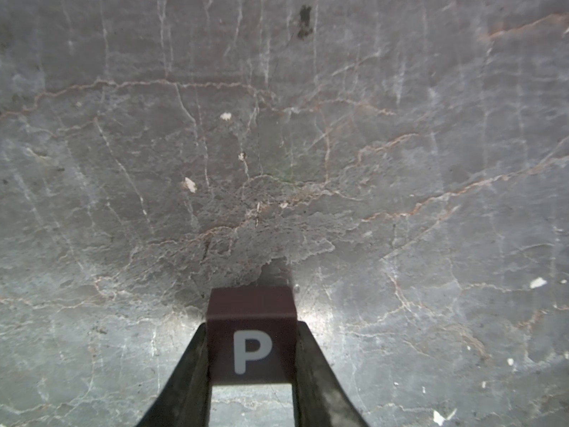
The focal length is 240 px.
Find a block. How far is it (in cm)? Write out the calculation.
Position in the image: (250, 313)
Endpoints: (207, 336), (296, 333)
Apparent span = sqrt((296 - 207)**2 + (336 - 333)**2) = 89 px
Actual span ~ 3.0 cm
Depth = focal length * actual span / apparent span = 240 * 3.0 / 89 = 8.1 cm
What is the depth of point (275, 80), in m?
0.08
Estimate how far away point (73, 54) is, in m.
0.08
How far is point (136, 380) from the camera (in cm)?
10.6
